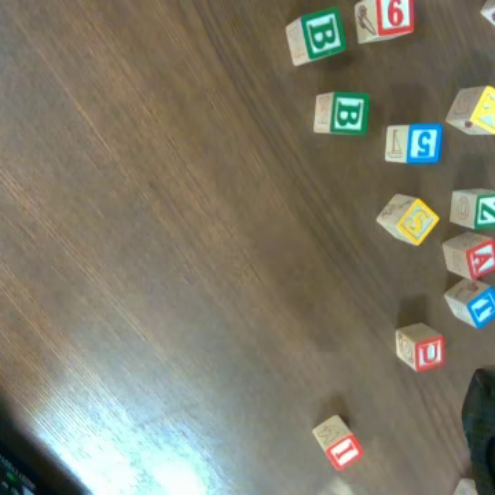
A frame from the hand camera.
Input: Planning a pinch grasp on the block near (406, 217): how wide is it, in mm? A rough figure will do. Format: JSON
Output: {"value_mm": 41}
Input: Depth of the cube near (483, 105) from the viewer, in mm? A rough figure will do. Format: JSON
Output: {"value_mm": 359}
